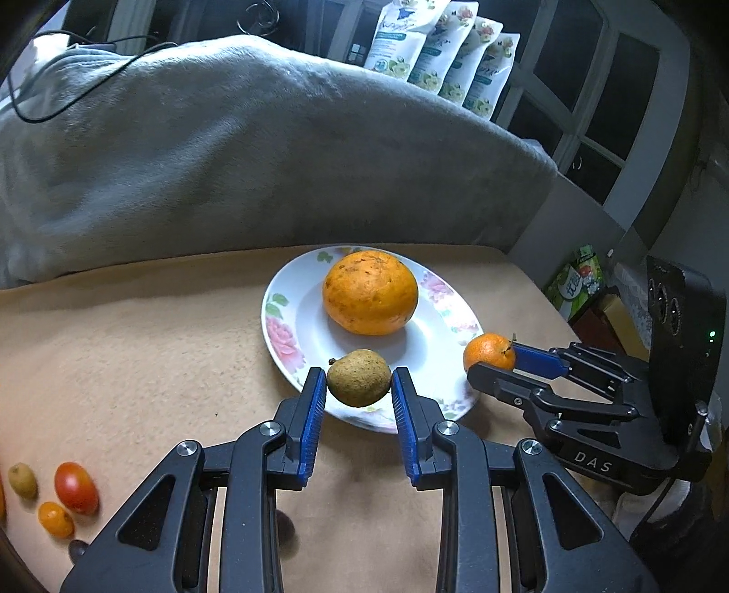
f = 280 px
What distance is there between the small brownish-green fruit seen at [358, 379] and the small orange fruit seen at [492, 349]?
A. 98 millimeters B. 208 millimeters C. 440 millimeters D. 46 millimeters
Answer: A
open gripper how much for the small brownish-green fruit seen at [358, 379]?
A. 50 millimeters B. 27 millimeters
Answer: B
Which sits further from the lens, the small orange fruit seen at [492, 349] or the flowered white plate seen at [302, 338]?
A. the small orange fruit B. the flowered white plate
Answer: B
